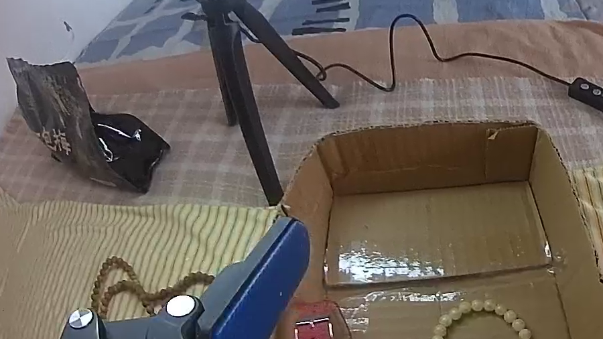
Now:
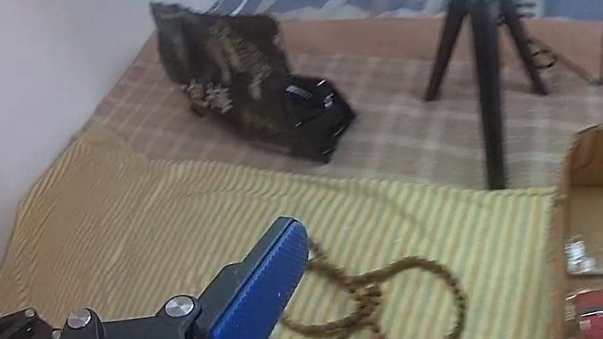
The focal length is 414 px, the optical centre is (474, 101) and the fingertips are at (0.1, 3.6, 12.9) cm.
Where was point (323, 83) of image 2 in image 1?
[131, 119]
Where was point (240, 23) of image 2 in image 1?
[55, 70]
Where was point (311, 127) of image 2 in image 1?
[126, 161]
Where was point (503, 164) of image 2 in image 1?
[278, 181]
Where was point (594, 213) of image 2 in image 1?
[360, 222]
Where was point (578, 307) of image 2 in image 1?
[299, 317]
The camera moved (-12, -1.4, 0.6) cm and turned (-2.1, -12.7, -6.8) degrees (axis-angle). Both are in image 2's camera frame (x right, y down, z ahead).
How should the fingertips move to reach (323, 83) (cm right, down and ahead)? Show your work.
Match in image 1: (131, 119)
Lens distortion: too large to triangulate
Depth: about 33.8 cm
Right of the camera: about -12.9 cm
Down from the camera: about -1.5 cm
From the fingertips = (right, down, depth) - fingertips = (-12.9, -1.5, 33.8) - (0.1, 3.6, 12.9) = (-13.0, -5.1, 20.9) cm
If I closed now, would that point be between the fingertips? no
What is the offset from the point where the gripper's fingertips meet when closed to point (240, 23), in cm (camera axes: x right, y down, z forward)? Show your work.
Match in image 1: (55, 70)
Lens distortion: too large to triangulate
Depth: about 28.3 cm
Right of the camera: about -18.4 cm
Down from the camera: about -6.1 cm
From the fingertips = (right, down, depth) - fingertips = (-18.4, -6.1, 28.3) - (0.1, 3.6, 12.9) = (-18.5, -9.7, 15.4) cm
If I closed now, would that point be between the fingertips? no
